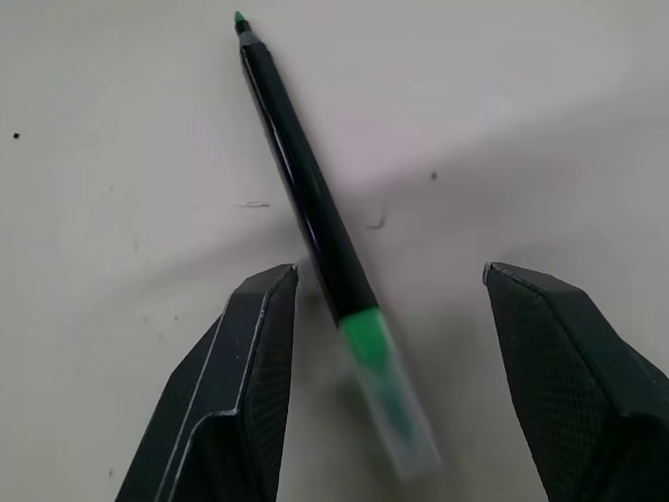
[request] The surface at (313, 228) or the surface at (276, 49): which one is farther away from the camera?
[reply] The surface at (276, 49).
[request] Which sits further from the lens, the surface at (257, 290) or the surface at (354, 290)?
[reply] The surface at (354, 290).
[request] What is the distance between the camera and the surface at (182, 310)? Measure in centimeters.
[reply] 10.9 centimeters.
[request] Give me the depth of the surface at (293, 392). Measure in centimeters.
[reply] 10.0 centimeters.
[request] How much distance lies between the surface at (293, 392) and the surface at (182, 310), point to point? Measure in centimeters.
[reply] 3.4 centimeters.
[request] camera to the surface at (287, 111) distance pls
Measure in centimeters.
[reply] 12.5 centimeters.
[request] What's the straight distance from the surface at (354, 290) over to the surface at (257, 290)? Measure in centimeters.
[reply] 3.1 centimeters.
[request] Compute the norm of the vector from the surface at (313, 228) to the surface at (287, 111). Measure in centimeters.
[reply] 3.8 centimeters.
